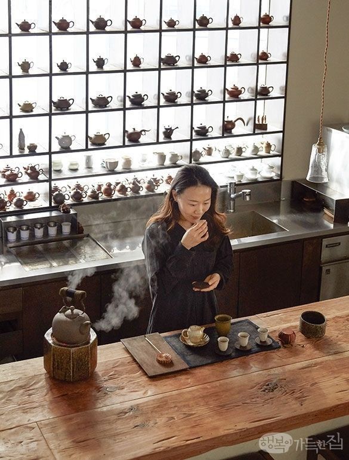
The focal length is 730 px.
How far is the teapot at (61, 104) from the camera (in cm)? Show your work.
Opposite edges: (52, 101), (74, 101)
Physical size: about 15.2 cm
Size in pixels = 74 - 52 = 22 px
Depth = focal length * physical size / size in pixels = 730 * 15.2 / 22 = 504.4 cm
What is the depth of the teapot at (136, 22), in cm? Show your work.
Opposite edges: (127, 22), (146, 22)
Physical size: about 12.8 cm
Size in pixels = 146 - 127 = 19 px
Depth = focal length * physical size / size in pixels = 730 * 12.8 / 19 = 491.8 cm
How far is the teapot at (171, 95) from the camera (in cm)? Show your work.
Opposite edges: (161, 94), (181, 94)
Physical size: about 14.8 cm
Size in pixels = 181 - 161 = 20 px
Depth = focal length * physical size / size in pixels = 730 * 14.8 / 20 = 540.2 cm
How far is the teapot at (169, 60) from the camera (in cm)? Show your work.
Opposite edges: (160, 58), (179, 60)
Physical size: about 13.6 cm
Size in pixels = sqrt((179 - 160)^2 + (60 - 58)^2) = 19 px
Depth = focal length * physical size / size in pixels = 730 * 13.6 / 19 = 522.5 cm
